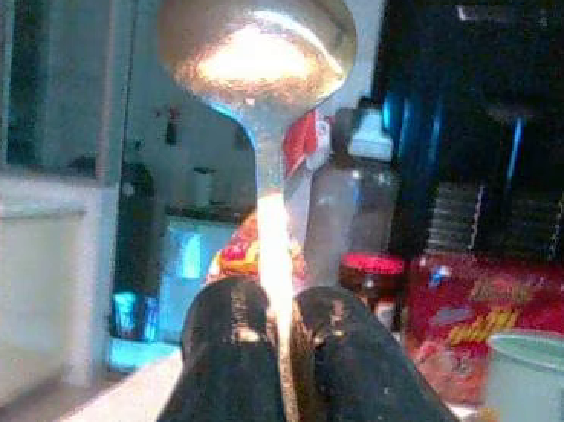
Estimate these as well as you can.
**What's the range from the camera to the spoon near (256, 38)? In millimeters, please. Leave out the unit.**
130

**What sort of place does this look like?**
It looks like an indoor room in a home, possibly a kitchen or dining area.

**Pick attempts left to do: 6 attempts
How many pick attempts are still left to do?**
There are 6 attempts left to do.

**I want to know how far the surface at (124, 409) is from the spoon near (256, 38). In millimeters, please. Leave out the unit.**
352

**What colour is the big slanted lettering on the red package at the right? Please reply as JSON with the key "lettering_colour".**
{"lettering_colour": "yellow"}

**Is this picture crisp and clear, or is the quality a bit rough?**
The quality is rough, with a grainy, blurry look and some overly bright glare.

